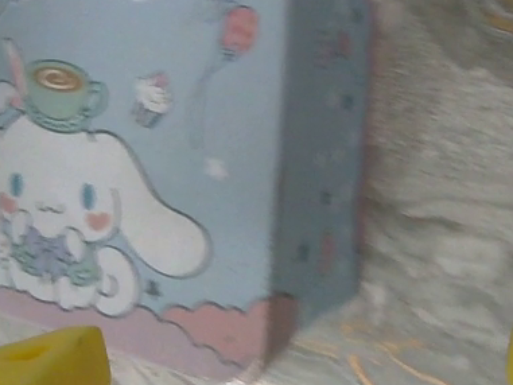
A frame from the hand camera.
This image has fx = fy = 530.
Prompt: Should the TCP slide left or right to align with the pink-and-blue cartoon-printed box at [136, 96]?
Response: left

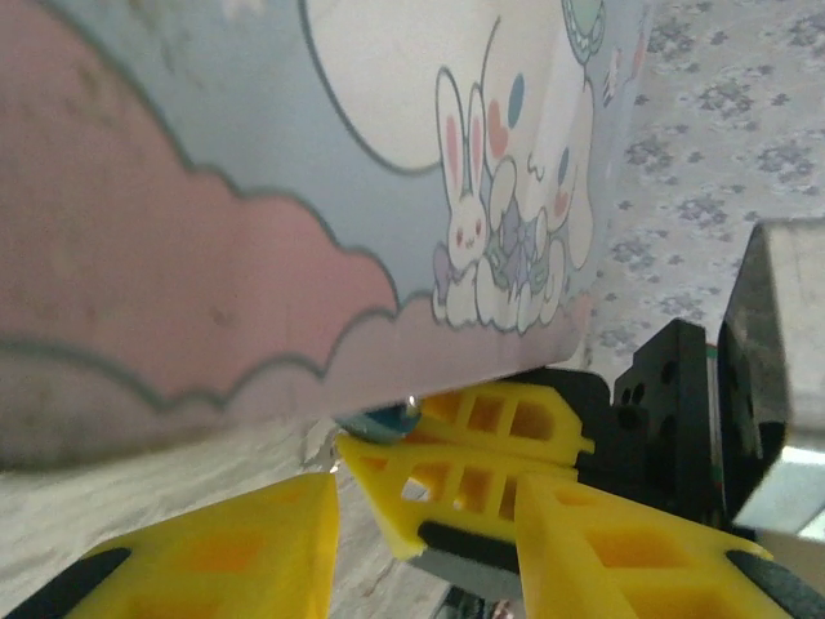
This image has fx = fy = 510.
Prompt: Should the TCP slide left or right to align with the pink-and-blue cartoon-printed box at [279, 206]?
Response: left

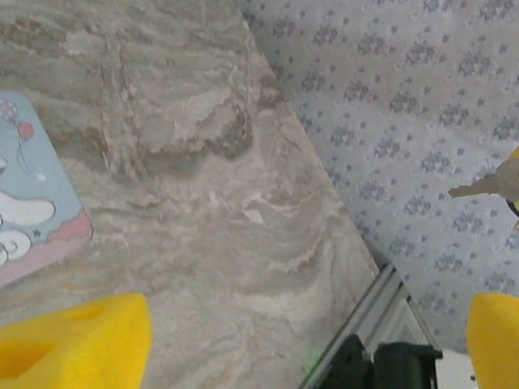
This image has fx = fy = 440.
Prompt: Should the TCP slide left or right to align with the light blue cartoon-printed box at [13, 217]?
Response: left

